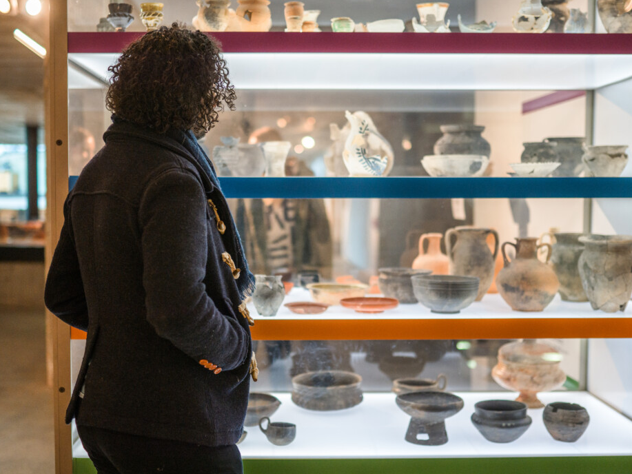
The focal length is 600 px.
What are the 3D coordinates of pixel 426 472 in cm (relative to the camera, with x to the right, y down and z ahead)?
(36, 77, 195)

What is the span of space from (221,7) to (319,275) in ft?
3.70

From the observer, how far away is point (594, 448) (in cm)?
207

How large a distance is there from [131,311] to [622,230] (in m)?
1.97

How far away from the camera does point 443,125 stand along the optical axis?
229 cm

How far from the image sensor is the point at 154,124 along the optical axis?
4.07 feet

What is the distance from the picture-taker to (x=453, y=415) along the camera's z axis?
221 cm

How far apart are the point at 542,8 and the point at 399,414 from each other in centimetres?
155

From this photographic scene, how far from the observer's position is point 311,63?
6.93 feet

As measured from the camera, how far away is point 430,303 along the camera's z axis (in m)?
2.09

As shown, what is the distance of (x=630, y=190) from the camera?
78.4 inches

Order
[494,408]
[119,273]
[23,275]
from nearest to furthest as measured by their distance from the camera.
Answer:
1. [119,273]
2. [494,408]
3. [23,275]

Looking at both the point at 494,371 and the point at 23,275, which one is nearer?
the point at 494,371

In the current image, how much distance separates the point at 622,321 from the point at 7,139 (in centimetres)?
1105

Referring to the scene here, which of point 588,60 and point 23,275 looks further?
point 23,275

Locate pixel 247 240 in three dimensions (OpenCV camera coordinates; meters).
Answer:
(-0.29, 0.02, 2.48)

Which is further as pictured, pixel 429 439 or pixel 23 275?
pixel 23 275

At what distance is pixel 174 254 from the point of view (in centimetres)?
110

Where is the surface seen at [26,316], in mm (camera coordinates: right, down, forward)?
(-3670, 1009, 7363)

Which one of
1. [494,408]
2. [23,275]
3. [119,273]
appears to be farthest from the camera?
[23,275]

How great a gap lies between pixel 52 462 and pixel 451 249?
2.51 metres

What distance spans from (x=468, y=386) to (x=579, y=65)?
1362 mm

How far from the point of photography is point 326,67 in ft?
7.15
